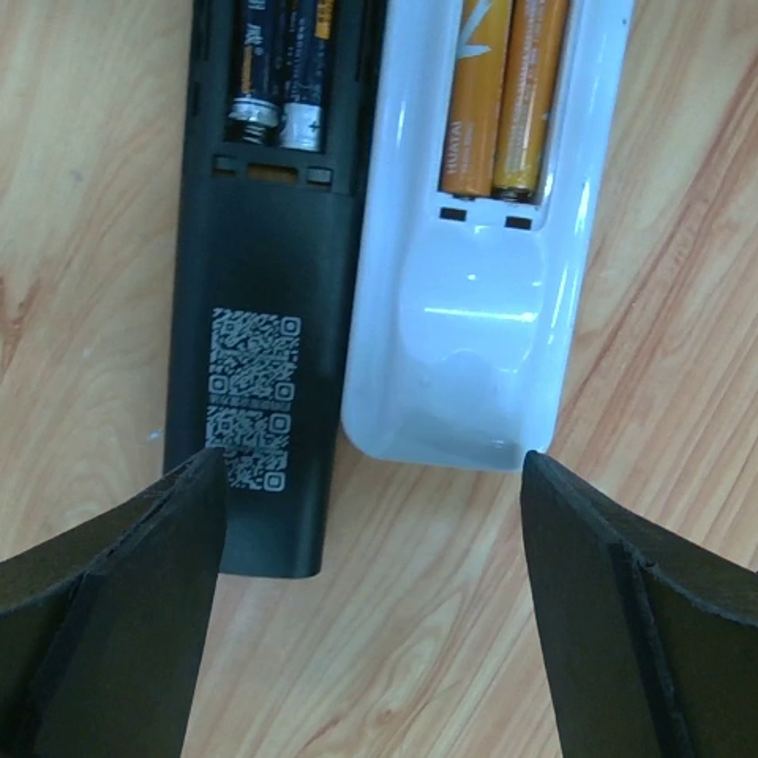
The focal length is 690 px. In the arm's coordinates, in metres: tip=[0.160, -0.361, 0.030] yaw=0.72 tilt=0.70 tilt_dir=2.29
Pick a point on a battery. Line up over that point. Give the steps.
Battery: at (468, 87)
Spot straight below the gripper: (373, 459)
Error right in the picture ≈ 0.018 m
Error up in the picture ≈ 0.078 m
Picture right, in the arm's axes = (cos(yaw), sin(yaw)) = (cos(0.72), sin(0.72)) = (0.752, 0.659)
Picture up, in the arm's axes = (-sin(yaw), cos(yaw)) = (-0.659, 0.752)
Move = error right × picture right + error up × picture up = 0.018 × (0.752, 0.659) + 0.078 × (-0.659, 0.752) = (-0.038, 0.071) m
Target = tip + move = (0.160, -0.361) + (-0.038, 0.071) = (0.122, -0.290) m
Distance to move = √((-0.038)² + 0.071²) = 0.081 m
Lined up before the move (within 0.02 m)? 0.081 ≥ 0.02, so no
